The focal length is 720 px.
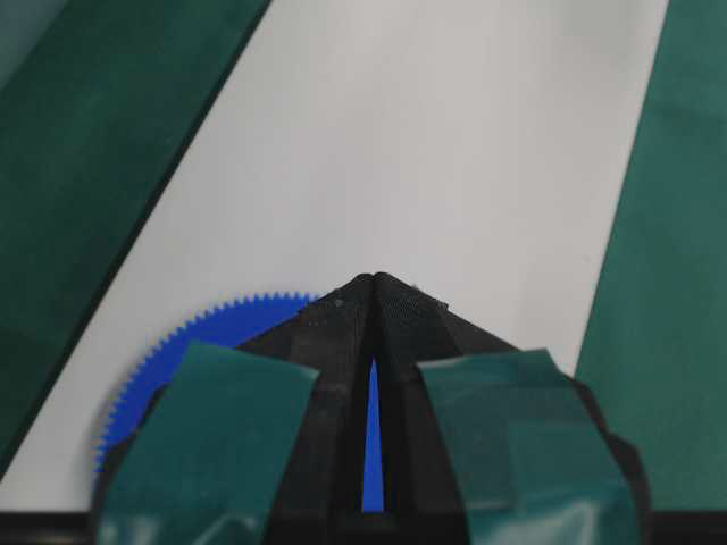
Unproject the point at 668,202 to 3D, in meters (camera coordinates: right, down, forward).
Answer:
(0.162, -0.033, 0.369)

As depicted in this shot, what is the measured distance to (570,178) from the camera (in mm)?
366

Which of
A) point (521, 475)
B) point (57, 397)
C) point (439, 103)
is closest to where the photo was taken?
point (521, 475)

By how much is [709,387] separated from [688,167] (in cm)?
12.0

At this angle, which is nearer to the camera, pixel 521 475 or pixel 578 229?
pixel 521 475

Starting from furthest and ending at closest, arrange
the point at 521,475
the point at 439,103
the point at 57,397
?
1. the point at 439,103
2. the point at 57,397
3. the point at 521,475

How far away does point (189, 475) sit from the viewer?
0.069 m

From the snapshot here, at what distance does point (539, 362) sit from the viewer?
0.292ft

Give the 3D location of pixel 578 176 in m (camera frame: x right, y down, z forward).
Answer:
(0.116, -0.046, 0.367)

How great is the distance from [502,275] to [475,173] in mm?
57

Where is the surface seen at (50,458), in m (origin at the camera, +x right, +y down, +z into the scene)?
(-0.126, 0.080, 0.302)

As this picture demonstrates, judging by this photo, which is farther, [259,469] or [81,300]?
[81,300]

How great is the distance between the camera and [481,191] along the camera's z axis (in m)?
0.360

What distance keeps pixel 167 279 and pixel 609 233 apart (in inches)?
8.48

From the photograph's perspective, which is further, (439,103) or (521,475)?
(439,103)

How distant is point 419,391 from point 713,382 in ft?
0.946

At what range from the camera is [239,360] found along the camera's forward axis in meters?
0.088

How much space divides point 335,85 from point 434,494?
33.9 cm

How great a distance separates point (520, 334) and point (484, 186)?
79 millimetres

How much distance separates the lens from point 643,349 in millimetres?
334

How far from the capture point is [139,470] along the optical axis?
0.070 m

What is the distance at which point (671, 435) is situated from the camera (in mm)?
317

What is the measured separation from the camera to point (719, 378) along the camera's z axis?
328mm
